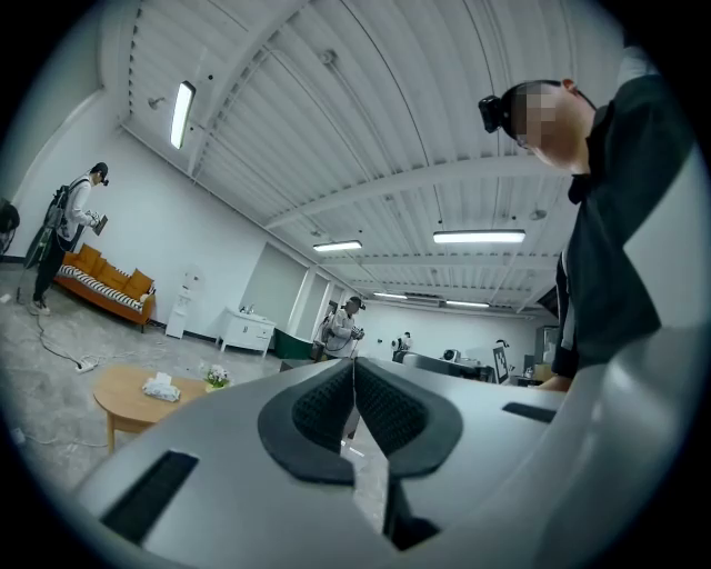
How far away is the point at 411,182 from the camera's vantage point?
5.304ft

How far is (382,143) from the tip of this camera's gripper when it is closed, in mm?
1988

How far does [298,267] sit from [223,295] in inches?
84.20

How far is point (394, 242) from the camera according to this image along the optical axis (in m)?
3.168

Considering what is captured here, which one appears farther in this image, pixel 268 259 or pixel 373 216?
pixel 268 259

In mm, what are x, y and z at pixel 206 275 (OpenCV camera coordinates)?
(-2898, -98, 2651)

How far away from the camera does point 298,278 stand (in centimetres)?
467.6

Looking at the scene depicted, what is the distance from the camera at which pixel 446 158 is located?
54.02 inches

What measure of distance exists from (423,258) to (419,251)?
7.32 inches

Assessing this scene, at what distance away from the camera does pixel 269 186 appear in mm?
2415

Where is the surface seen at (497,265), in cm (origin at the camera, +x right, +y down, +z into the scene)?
(260.7, -27.4, 250.4)

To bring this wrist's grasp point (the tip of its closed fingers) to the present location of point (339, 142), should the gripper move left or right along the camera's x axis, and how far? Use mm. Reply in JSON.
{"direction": "left", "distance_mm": 168}

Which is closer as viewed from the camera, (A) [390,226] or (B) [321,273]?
(A) [390,226]

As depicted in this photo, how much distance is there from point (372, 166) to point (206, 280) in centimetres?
351.6

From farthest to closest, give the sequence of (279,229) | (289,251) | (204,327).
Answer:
(289,251) → (279,229) → (204,327)

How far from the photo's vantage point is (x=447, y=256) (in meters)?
3.036

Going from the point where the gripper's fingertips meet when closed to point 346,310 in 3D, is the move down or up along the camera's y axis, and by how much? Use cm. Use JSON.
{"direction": "down", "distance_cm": 37.7}

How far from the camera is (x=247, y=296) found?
11.262ft

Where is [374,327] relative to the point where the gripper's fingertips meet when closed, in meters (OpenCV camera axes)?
(0.713, 1.587, 5.540)

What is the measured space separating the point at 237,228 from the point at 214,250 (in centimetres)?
68.4

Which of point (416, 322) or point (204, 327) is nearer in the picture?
point (204, 327)

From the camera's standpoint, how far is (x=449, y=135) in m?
1.135

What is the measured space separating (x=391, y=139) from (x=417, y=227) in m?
1.460

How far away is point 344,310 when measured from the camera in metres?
2.321

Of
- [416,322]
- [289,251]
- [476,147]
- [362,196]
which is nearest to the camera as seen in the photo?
[476,147]

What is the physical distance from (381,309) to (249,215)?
15.728 ft

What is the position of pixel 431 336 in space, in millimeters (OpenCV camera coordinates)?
(2464, 1789, 4902)
